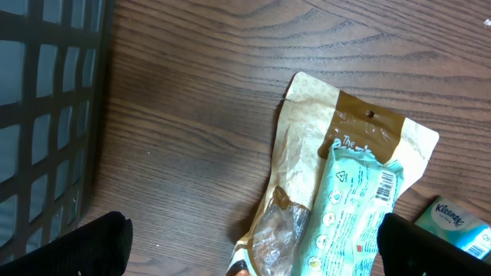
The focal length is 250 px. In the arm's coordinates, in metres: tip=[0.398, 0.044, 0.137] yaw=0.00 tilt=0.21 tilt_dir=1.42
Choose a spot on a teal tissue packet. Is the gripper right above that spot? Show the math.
Teal tissue packet: at (360, 182)
Where the gripper would land: (241, 136)
Error right in the picture ~ 0.098 m
Error up in the picture ~ -0.029 m
Picture right, in the arm's axes = (cos(yaw), sin(yaw)) = (cos(0.00), sin(0.00)) = (1.000, 0.000)
Picture up, in the arm's axes = (-sin(yaw), cos(yaw)) = (0.000, 1.000)
Move = error right * picture right + error up * picture up = 0.098 * (1.000, 0.000) + (-0.029) * (0.000, 1.000) = (0.098, -0.029) m
Target = tip + move = (0.398, 0.044) + (0.098, -0.029) = (0.496, 0.015) m
Length of the move = sqrt(0.098**2 + (-0.029)**2) = 0.102 m
Lined up (within 0.02 m)? 0.102 >= 0.02, so no
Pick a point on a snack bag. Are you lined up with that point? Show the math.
Snack bag: at (326, 116)
Where the gripper would land: (241, 136)
Error right in the picture ~ 0.073 m
Error up in the picture ~ 0.022 m
Picture right, in the arm's axes = (cos(yaw), sin(yaw)) = (cos(0.00), sin(0.00)) = (1.000, 0.000)
Picture up, in the arm's axes = (-sin(yaw), cos(yaw)) = (0.000, 1.000)
Move = error right * picture right + error up * picture up = 0.073 * (1.000, 0.000) + 0.022 * (0.000, 1.000) = (0.073, 0.022) m
Target = tip + move = (0.398, 0.044) + (0.073, 0.022) = (0.471, 0.066) m
Length of the move = sqrt(0.073**2 + 0.022**2) = 0.076 m
Lined up (within 0.02 m)? 0.076 >= 0.02, so no
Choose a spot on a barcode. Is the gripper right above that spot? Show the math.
Barcode: at (387, 179)
Where the gripper would land: (241, 136)
Error right in the picture ~ 0.126 m
Error up in the picture ~ -0.030 m
Picture right, in the arm's axes = (cos(yaw), sin(yaw)) = (cos(0.00), sin(0.00)) = (1.000, 0.000)
Picture up, in the arm's axes = (-sin(yaw), cos(yaw)) = (0.000, 1.000)
Move = error right * picture right + error up * picture up = 0.126 * (1.000, 0.000) + (-0.030) * (0.000, 1.000) = (0.126, -0.030) m
Target = tip + move = (0.398, 0.044) + (0.126, -0.030) = (0.524, 0.014) m
Length of the move = sqrt(0.126**2 + (-0.030)**2) = 0.130 m
Lined up (within 0.02 m)? 0.130 >= 0.02, so no
